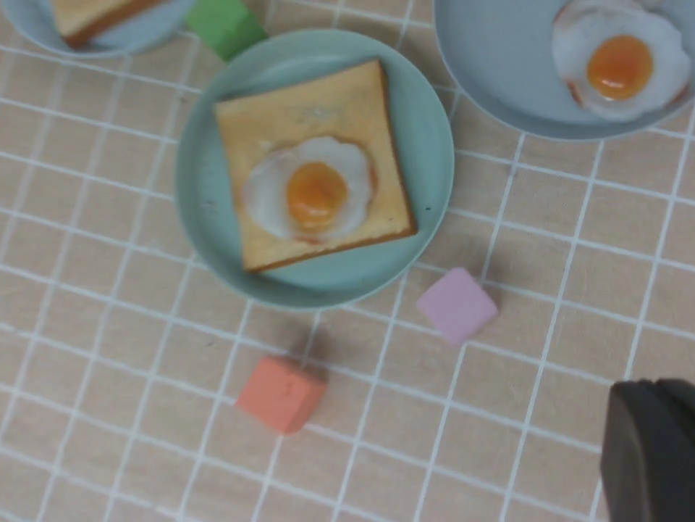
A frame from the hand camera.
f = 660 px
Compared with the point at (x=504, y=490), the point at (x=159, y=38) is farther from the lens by 0.097 m.
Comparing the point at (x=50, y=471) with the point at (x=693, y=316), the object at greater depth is the point at (x=50, y=471).
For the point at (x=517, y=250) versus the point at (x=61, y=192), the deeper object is the point at (x=61, y=192).
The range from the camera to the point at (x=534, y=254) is 0.403 m.
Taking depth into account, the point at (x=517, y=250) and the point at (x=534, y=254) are 0.011 m apart.
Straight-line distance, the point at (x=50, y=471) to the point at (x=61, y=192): 0.195 m.
